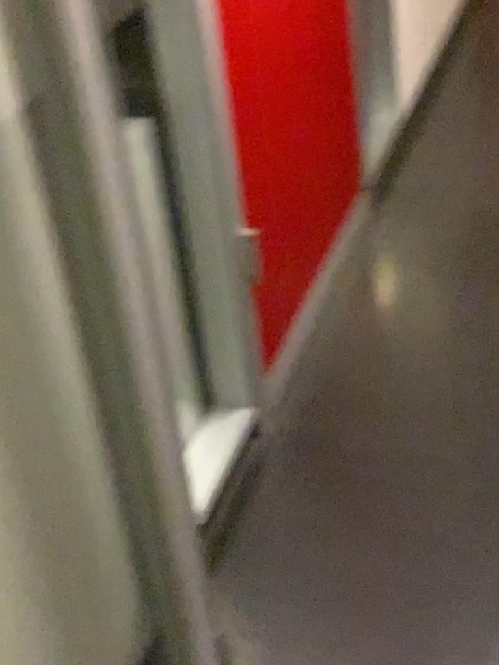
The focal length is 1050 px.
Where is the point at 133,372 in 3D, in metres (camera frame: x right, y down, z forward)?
(-0.16, 0.05, 1.43)

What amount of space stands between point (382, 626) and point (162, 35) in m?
1.09

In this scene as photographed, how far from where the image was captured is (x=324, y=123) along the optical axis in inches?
93.5

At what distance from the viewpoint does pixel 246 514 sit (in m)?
2.12

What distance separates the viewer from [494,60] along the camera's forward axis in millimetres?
4043

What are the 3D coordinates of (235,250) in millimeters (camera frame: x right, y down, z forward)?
(-26, -159, 2038)

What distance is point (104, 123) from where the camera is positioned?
47.8 inches

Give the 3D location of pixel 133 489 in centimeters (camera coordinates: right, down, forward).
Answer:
(-17, 23, 161)

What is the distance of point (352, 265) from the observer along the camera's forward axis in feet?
9.37

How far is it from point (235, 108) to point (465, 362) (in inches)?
35.3

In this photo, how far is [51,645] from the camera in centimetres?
144

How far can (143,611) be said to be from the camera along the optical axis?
67.9 inches

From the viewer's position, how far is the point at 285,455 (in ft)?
7.41

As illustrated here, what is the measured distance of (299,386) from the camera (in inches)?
95.4

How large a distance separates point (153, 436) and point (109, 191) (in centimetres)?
38
